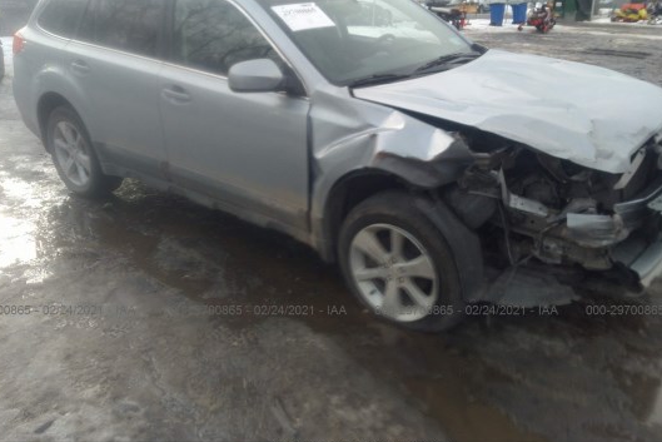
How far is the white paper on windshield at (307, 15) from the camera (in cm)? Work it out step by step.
Edges: (271, 8), (335, 25)
Physical size ≈ 39.4 cm
Apparent size = √((335 − 271)² + (25 − 8)²) = 66 px
Focal length ≈ 560 px
Distance = focal length × physical size / apparent size = 560 × 39.4 / 66 = 334.3 cm
